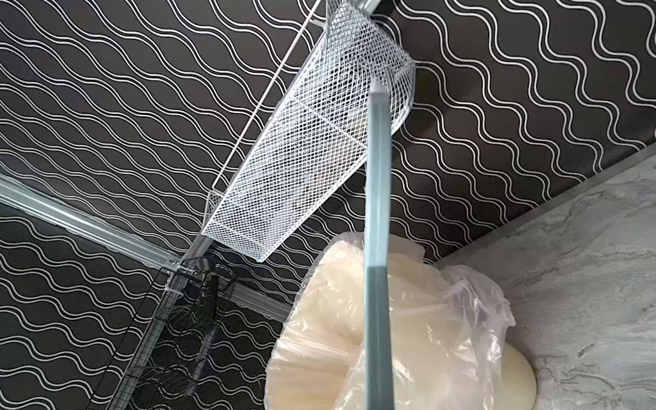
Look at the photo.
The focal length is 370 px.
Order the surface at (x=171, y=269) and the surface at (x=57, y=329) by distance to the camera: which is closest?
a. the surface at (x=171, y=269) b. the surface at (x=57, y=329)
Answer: b. the surface at (x=57, y=329)
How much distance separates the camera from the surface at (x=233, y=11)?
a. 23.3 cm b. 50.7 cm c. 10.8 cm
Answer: b. 50.7 cm
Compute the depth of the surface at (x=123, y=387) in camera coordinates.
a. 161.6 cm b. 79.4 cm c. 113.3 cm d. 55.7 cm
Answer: b. 79.4 cm
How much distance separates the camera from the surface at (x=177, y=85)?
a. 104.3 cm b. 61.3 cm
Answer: b. 61.3 cm
